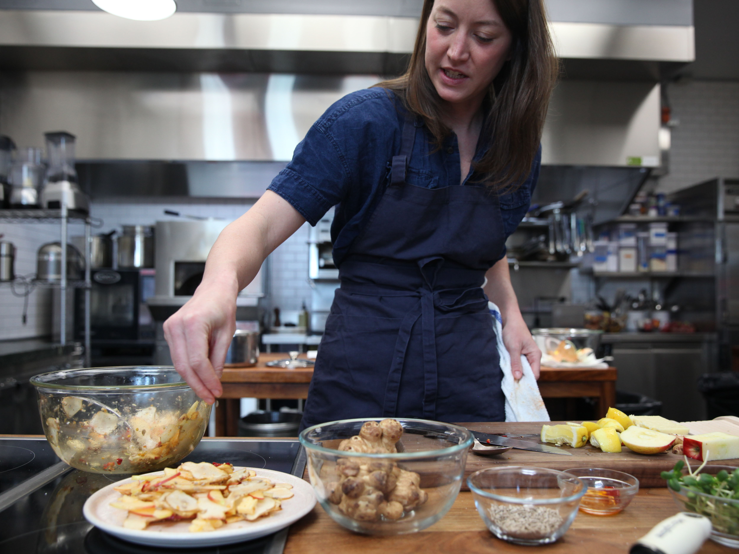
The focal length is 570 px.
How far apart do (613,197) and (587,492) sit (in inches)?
174

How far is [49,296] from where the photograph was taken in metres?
4.59

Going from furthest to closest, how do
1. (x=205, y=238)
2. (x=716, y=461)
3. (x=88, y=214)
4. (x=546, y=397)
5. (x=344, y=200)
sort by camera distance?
(x=205, y=238) → (x=88, y=214) → (x=546, y=397) → (x=344, y=200) → (x=716, y=461)

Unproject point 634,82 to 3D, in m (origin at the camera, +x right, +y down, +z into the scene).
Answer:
(1.94, -1.42, 4.15)

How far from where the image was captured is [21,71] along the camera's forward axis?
3.98 metres

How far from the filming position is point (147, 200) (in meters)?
5.07

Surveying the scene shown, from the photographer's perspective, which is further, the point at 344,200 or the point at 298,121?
the point at 298,121

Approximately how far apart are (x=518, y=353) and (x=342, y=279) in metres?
0.46

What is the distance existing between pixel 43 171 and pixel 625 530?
12.6 ft

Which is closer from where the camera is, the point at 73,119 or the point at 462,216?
the point at 462,216

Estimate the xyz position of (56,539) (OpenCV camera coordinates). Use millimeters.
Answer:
(-342, 286, 616)

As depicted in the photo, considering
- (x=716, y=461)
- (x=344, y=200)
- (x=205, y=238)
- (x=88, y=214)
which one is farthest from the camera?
(x=205, y=238)

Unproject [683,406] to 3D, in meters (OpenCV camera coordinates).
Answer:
(2.46, 1.02, 4.46)

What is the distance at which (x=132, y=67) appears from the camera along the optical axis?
3957 millimetres

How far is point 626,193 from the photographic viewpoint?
4.52 meters

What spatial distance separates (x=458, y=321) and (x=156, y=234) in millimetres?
3680

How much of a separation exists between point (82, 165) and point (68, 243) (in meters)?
0.75

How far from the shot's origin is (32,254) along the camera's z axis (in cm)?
427

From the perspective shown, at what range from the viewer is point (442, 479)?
605 mm

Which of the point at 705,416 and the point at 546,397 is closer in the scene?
the point at 546,397

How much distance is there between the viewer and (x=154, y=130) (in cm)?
398

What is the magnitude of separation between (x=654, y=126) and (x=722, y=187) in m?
0.96

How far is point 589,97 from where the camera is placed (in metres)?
4.12
